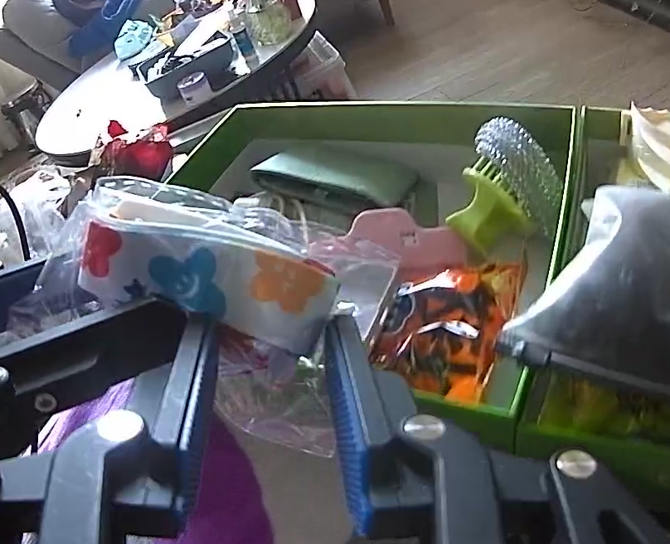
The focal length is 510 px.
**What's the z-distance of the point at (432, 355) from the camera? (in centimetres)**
23 centimetres

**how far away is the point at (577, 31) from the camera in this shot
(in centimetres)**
135 centimetres

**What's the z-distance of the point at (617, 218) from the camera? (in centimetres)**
16 centimetres

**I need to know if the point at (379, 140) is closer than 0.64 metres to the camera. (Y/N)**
Y

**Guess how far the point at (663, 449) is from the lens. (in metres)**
0.14 metres

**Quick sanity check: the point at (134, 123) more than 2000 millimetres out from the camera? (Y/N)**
N

